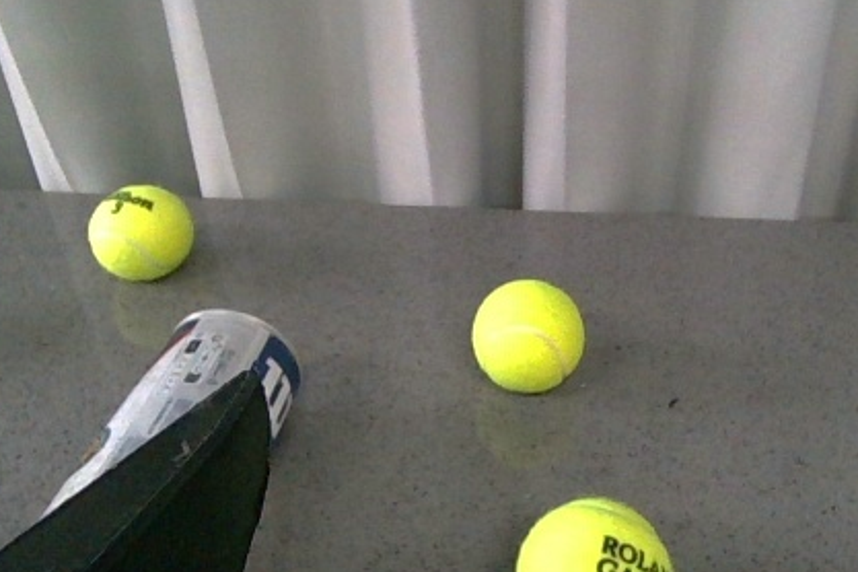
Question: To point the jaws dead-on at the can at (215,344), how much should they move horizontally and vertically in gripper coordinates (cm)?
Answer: The gripper should go 17.3 centimeters to the left and 20.2 centimeters down.

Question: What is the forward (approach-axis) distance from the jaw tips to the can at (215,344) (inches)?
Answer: Looks like 10.2 inches.

